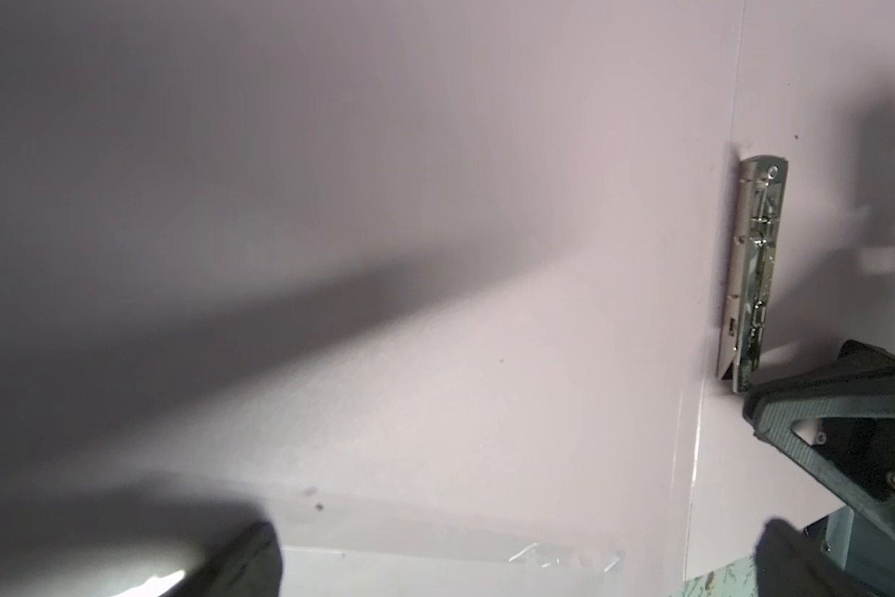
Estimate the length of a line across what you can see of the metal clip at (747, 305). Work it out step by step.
True size ≈ 9.9 cm
Opposite edges: (738, 393), (764, 156)
Size in pixels = √((764 − 738)² + (393 − 156)²) = 238 px
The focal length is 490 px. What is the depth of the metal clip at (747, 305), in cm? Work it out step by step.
Distance from the camera = focal length × true size / size in pixels = 490 × 9.9 / 238 = 20.4 cm
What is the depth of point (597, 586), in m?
0.187
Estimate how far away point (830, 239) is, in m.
0.234
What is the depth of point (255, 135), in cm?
8.2
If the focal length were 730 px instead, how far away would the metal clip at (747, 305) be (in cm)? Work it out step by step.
Distance from the camera = focal length × true size / size in pixels = 730 × 9.9 / 238 = 30.4 cm
